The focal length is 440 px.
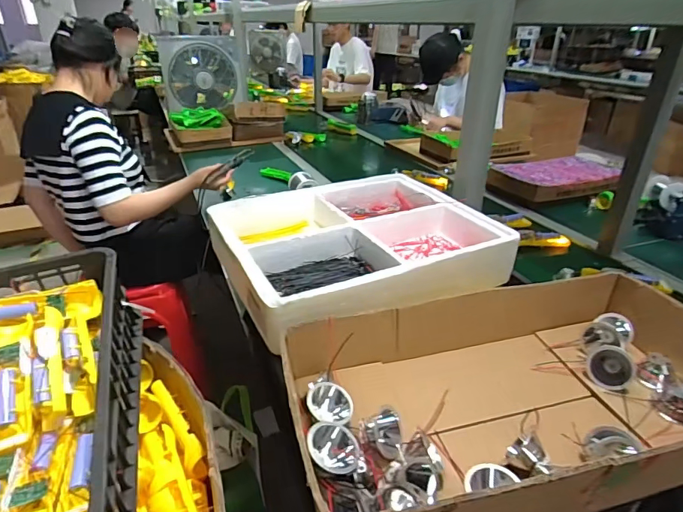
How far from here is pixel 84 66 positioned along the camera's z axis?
48.26 inches

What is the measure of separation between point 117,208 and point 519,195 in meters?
1.15

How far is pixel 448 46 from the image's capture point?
5.941 ft

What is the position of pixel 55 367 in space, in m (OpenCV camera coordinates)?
(-0.353, 0.138, 0.542)

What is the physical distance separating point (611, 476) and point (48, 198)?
146.2cm

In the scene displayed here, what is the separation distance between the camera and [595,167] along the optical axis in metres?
1.39

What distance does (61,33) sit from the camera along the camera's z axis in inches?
46.89

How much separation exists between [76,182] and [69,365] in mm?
795

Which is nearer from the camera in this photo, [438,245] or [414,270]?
[414,270]

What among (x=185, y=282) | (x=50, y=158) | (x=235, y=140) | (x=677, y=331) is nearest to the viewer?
(x=677, y=331)

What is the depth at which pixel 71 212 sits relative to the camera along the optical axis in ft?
4.07

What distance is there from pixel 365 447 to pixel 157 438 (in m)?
0.38

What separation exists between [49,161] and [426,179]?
1.10m

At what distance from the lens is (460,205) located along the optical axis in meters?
0.72

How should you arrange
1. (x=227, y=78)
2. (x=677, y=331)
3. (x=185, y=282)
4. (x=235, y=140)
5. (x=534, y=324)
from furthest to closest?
(x=227, y=78) → (x=235, y=140) → (x=185, y=282) → (x=534, y=324) → (x=677, y=331)

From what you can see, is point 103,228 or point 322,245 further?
point 103,228

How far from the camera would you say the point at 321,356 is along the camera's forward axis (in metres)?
0.47

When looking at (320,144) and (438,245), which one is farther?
(320,144)

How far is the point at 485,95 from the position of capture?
2.220 ft

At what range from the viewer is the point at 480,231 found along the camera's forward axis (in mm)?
665

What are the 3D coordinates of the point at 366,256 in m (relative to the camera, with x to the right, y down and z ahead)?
(0.037, 0.001, 0.642)

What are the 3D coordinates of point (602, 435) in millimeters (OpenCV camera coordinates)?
(233, 161, 392)

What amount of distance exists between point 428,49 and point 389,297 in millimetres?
1668
